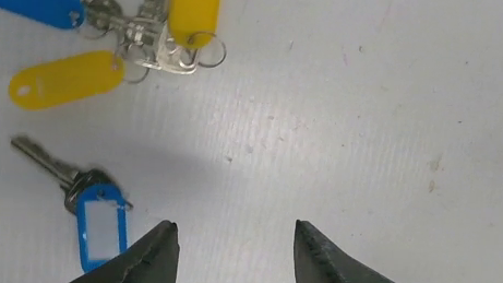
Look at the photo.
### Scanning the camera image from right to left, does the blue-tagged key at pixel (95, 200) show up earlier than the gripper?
no

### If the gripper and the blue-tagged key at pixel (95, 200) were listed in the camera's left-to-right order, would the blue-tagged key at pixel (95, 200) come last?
no

